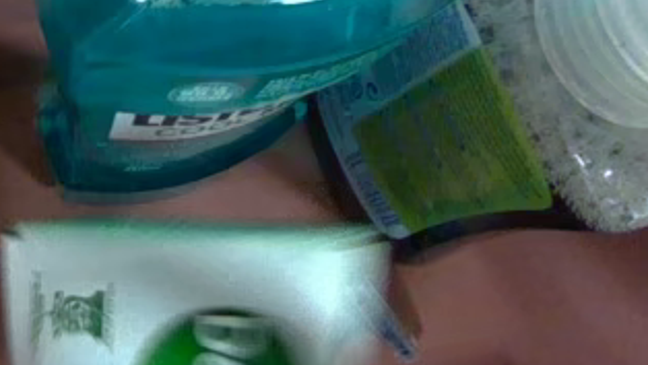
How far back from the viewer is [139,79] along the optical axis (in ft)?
0.329

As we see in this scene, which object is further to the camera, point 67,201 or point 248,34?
point 67,201

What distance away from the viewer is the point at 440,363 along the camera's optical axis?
239mm

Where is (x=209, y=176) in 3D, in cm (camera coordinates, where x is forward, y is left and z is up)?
(20.2, 3.5, 0.2)

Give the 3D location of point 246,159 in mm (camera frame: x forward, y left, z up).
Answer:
(202, 24, 7)

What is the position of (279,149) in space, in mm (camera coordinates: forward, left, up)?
(230, 16, 11)

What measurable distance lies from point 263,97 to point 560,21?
0.060 metres

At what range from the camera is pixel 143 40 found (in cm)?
9.0

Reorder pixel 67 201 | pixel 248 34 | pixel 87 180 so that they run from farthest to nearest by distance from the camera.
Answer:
pixel 67 201 → pixel 87 180 → pixel 248 34

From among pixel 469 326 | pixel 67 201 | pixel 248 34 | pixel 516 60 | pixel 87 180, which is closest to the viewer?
pixel 248 34

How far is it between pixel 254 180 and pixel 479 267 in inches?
3.50

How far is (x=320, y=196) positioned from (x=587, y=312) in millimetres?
89

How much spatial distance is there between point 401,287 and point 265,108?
128 mm

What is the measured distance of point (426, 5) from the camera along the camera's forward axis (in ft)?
0.353

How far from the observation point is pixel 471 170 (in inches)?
6.68

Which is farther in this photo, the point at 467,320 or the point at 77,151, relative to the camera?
the point at 467,320

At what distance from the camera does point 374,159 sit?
7.93 inches

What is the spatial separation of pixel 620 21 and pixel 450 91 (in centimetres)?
4.2

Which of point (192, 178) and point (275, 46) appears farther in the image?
point (192, 178)

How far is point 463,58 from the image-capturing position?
15.5cm

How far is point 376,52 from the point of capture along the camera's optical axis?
4.44 inches

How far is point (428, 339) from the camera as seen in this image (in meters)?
0.239
